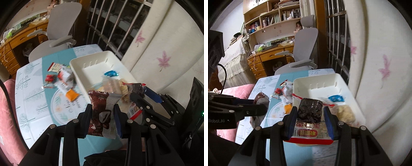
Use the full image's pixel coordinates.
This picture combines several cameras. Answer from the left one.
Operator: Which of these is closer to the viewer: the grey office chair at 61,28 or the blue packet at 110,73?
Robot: the blue packet
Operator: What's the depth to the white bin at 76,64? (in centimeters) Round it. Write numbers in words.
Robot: thirty-seven centimetres
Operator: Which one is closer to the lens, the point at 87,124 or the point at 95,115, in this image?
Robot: the point at 87,124
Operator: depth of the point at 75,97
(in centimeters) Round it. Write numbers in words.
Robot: thirty-three centimetres
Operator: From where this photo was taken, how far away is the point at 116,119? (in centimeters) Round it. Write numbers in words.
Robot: nine centimetres
